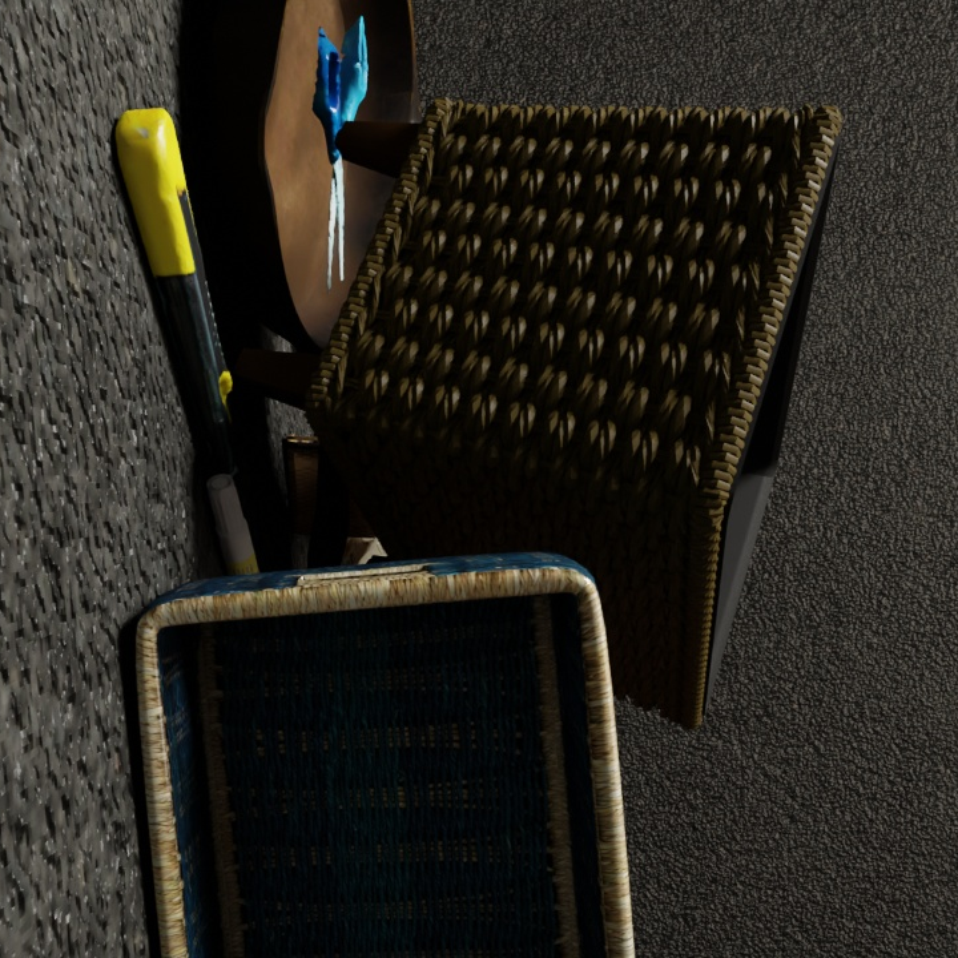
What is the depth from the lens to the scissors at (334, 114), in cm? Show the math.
Edges: (344, 34), (327, 288)
Actual size parallel to the image plane ≈ 11.8 cm
Size in the image = √((344 − 327)² + (288 − 34)²) = 255 px
Focal length ≈ 1220 px
Depth = focal length × actual size ÷ size in the image = 1220 × 11.8 ÷ 255 = 56.5 cm
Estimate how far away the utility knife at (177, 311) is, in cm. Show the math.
Edges: (137, 109), (219, 473)
Actual size parallel to the image plane ≈ 14.4 cm
Size in the image = √((219 − 137)² + (473 − 109)²) = 373 px
Depth = focal length × actual size ÷ size in the image = 1220 × 14.4 ÷ 373 = 47.1 cm
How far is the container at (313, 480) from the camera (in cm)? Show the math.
Edges: (288, 435), (348, 536)
Actual size parallel to the image plane ≈ 7.5 cm
Size in the image = √((348 − 288)² + (536 − 435)²) = 117 px
Depth = focal length × actual size ÷ size in the image = 1220 × 7.5 ÷ 117 = 78.2 cm
